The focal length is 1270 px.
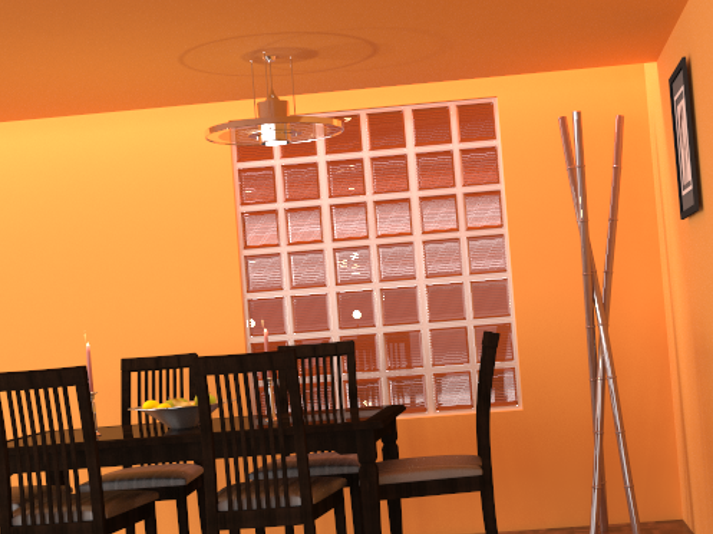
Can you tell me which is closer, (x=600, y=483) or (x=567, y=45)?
(x=567, y=45)

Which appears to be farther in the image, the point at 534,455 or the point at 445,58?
the point at 534,455

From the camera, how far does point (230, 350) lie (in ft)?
16.9

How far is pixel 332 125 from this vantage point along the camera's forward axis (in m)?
3.94

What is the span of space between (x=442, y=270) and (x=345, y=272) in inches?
15.4

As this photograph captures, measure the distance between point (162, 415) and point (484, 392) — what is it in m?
0.99

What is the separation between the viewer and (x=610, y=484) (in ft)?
16.1

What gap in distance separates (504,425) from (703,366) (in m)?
1.20

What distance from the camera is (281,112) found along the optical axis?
13.1ft

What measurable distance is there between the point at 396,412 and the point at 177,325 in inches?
57.1

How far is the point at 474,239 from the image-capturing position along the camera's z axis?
5.04 m

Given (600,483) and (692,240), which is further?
(600,483)

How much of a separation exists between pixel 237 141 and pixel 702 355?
5.35 ft

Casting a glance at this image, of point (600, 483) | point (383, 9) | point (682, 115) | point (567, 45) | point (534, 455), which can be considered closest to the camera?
point (383, 9)

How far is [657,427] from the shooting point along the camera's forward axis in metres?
4.90

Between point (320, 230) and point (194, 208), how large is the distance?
518 mm

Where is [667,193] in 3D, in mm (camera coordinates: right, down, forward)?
(1120, -266, 4520)

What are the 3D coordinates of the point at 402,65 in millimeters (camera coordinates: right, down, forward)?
(156, -680, 4299)

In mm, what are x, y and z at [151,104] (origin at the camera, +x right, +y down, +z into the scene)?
(-743, -592, 4694)

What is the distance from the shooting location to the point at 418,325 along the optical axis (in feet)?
16.6

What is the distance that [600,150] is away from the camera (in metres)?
4.97

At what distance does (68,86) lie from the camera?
14.1ft

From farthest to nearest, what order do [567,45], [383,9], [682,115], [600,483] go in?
[600,483], [567,45], [682,115], [383,9]
